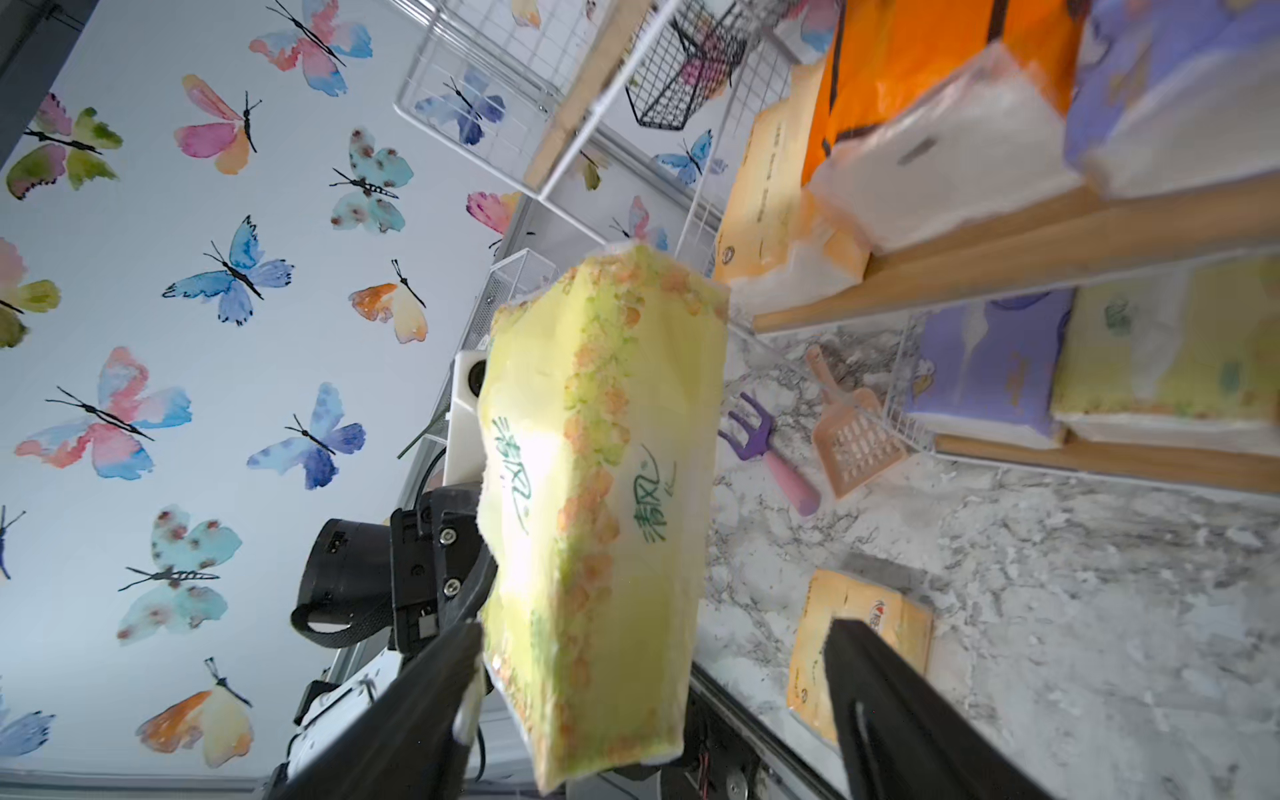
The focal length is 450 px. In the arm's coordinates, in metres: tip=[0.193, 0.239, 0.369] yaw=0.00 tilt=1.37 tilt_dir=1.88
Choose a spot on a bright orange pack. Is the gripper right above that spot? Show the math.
Bright orange pack: at (904, 43)
Going straight down, the gripper lands at: (1195, 770)
Gap right in the image ≈ 0.106 m, ignoring height (the point only appears left of the landing spot because of the viewpoint)
Gap up in the image ≈ 0.175 m
Image right, in the arm's axes = (cos(yaw), sin(yaw)) = (cos(0.00), sin(0.00)) = (1.000, 0.000)
Image up, in the arm's axes = (-sin(yaw), cos(yaw)) = (0.000, 1.000)
Move = gap right × image right + gap up × image up = 0.106 × (1.000, 0.000) + 0.175 × (0.000, 1.000) = (0.106, 0.175) m
New position = tip + move = (0.193, 0.239) + (0.106, 0.175) = (0.299, 0.414) m
Length of the move = √(0.106² + 0.175²) = 0.205 m
Lined up (within 0.02 m)? 0.205 ≥ 0.02, so no
